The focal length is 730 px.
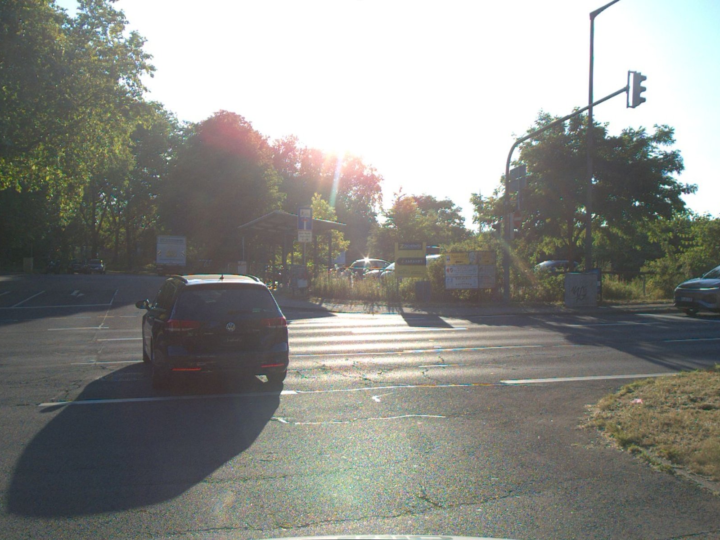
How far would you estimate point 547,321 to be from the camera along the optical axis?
21316mm

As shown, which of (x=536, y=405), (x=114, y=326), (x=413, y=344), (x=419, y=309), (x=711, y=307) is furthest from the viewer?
(x=419, y=309)

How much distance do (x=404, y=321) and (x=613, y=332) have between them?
6031 mm

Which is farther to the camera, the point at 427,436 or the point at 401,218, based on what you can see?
the point at 401,218

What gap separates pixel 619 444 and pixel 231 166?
5873cm

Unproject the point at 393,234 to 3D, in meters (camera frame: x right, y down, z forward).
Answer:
(3.61, -3.62, 77.97)

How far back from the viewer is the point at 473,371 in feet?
38.4

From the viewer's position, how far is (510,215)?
2968 cm

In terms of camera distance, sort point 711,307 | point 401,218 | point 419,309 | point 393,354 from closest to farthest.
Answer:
point 393,354, point 711,307, point 419,309, point 401,218

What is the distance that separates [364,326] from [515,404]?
1135 cm

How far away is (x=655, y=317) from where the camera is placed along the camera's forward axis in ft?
76.2

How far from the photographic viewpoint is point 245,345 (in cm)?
897

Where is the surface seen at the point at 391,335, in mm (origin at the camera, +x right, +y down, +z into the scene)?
(744, 1494, 17307)

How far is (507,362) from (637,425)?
18.5ft

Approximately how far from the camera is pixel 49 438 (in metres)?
6.96

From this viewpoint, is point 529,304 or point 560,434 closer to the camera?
point 560,434

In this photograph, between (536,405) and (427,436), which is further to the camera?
(536,405)

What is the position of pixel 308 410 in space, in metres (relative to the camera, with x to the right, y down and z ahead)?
(-0.59, 1.53, 8.35)

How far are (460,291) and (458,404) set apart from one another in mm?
18904

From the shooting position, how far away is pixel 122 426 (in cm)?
750

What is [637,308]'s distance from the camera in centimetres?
2508

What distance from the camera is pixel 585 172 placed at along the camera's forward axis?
87.9ft

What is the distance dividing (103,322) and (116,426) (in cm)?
1535
